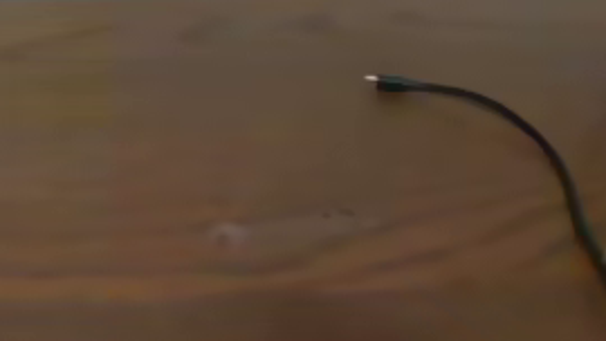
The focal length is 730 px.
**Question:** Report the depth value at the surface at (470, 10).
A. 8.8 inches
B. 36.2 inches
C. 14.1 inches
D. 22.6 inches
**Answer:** D

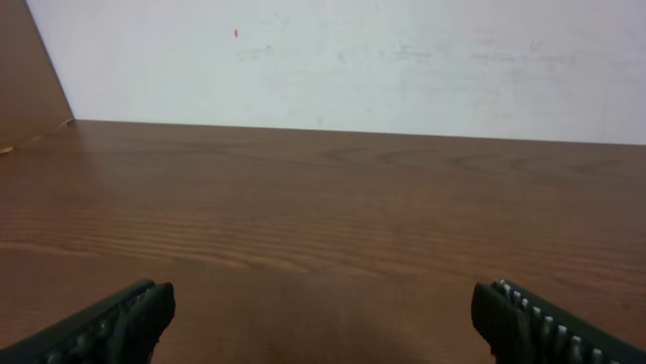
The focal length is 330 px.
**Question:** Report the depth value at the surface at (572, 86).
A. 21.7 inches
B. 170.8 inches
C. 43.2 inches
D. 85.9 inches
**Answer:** A

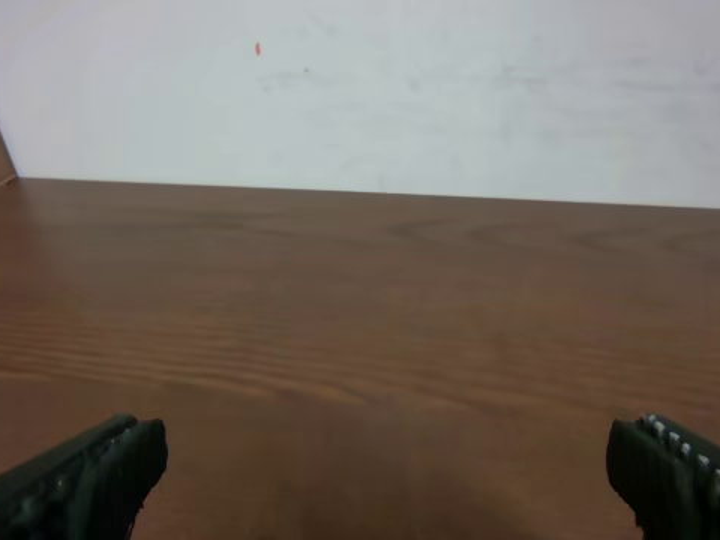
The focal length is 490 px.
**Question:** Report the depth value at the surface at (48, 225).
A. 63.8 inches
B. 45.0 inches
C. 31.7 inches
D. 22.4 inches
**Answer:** D

